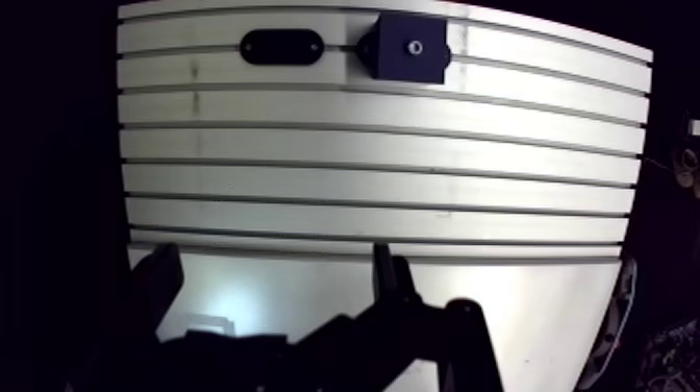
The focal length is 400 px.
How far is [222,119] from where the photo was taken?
0.493 meters

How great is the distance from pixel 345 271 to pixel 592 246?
0.403 m

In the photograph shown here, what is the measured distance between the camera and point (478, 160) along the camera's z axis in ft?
1.686

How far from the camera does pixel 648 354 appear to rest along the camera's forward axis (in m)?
1.725

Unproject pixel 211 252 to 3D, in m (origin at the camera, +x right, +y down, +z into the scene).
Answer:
(-0.190, 0.065, 0.544)

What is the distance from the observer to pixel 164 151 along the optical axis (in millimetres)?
505

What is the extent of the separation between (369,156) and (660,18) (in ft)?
5.390

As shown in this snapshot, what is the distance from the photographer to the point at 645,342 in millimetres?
1743

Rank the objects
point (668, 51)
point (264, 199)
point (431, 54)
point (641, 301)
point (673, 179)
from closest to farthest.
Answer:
point (431, 54), point (264, 199), point (668, 51), point (673, 179), point (641, 301)

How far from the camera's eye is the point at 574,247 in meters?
0.558

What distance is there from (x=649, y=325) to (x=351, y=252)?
2.241 meters

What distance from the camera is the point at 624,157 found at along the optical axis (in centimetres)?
51.2

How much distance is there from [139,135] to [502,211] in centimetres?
52.5

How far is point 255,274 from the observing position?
55.3cm

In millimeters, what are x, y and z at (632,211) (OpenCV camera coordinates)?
(1382, 20, 1560)

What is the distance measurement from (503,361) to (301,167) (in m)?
0.463

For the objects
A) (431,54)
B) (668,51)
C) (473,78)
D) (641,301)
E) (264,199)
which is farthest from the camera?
(641,301)

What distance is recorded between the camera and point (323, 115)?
495 mm

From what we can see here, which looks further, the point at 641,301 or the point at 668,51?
the point at 641,301

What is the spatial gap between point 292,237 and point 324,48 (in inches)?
10.04

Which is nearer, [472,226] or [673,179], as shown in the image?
[472,226]

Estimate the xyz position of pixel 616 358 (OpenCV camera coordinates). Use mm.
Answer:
(1584, 886, 1821)

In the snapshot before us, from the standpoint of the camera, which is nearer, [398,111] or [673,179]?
[398,111]
